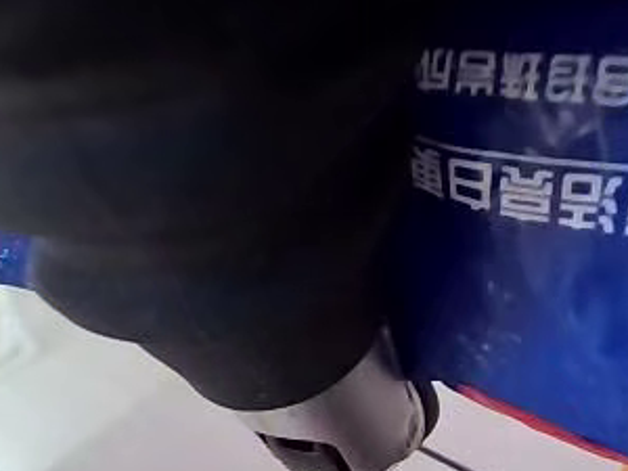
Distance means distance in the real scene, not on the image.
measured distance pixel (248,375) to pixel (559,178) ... 40 millimeters
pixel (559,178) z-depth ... 66 millimeters
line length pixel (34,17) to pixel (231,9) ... 13 millimeters
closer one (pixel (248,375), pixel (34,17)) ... pixel (34,17)
